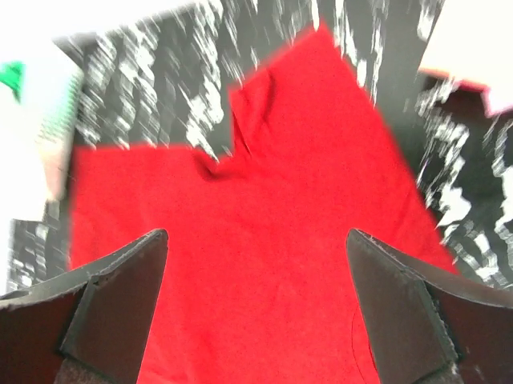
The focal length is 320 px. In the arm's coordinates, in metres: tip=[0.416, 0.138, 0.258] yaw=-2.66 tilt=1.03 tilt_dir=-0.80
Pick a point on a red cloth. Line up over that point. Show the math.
Red cloth: at (257, 307)
Going straight down, the gripper lands at: (346, 229)
Offset right in the image ≈ -0.118 m
Offset up in the image ≈ -0.103 m
Image right, in the arm's axes = (cos(yaw), sin(yaw)) = (cos(-2.66), sin(-2.66)) = (-0.886, -0.463)
Image up, in the arm's axes = (-sin(yaw), cos(yaw)) = (0.463, -0.886)
Move = offset right · image right + offset up · image up = -0.118 · (-0.886, -0.463) + (-0.103) · (0.463, -0.886) = (0.057, 0.146) m
Target = tip + move = (0.416, 0.138) + (0.057, 0.146) = (0.473, 0.284) m
Distance to move = √(0.057² + 0.146²) = 0.157 m
Lined up to begin with (within 0.02 m)? 0.157 ≥ 0.02, so no
